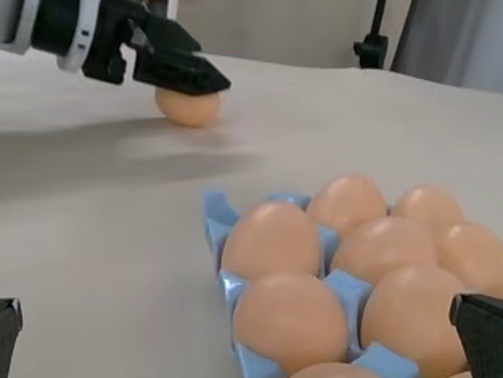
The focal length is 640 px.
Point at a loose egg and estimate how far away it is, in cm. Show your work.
Pixel: (188, 106)
Edge pixels: (158, 106), (220, 112)
Apparent span = √((220 - 158)² + (112 - 106)²) = 62 px
Actual span ≈ 4.9 cm
Depth = focal length × actual span / apparent span = 640 × 4.9 / 62 = 50.6 cm
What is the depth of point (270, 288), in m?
0.25
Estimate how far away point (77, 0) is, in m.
0.41
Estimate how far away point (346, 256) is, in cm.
29.7
